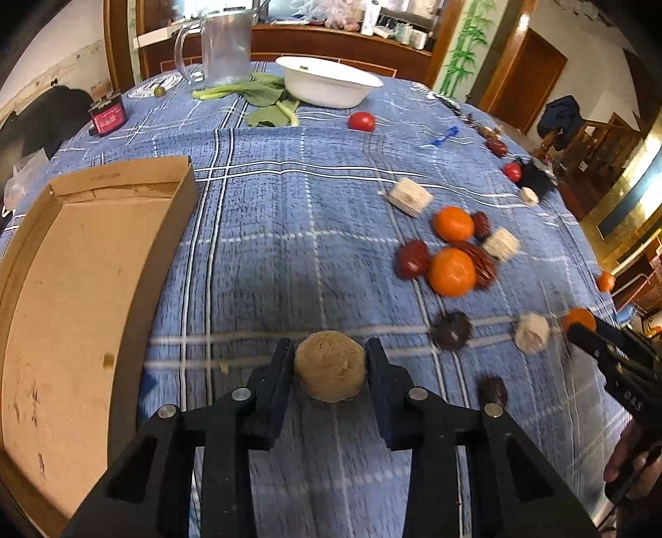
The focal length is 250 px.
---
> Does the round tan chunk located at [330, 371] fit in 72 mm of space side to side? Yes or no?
Yes
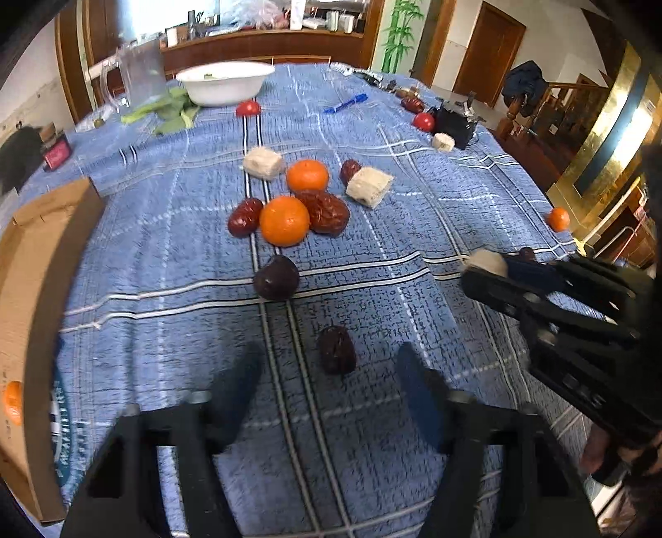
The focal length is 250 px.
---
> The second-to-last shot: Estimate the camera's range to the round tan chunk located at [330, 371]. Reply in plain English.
Relative to the camera, the round tan chunk located at [330, 371] sits at a depth of 96 mm.
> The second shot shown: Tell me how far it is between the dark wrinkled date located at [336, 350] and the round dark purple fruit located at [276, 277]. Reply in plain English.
The distance from the dark wrinkled date located at [336, 350] to the round dark purple fruit located at [276, 277] is 51 mm.
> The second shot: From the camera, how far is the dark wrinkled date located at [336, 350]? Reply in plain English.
The dark wrinkled date located at [336, 350] appears at a camera distance of 124 mm.
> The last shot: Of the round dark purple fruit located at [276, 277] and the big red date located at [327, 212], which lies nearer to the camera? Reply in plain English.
Comparing the round dark purple fruit located at [276, 277] with the big red date located at [327, 212], the nearer to the camera is the round dark purple fruit.
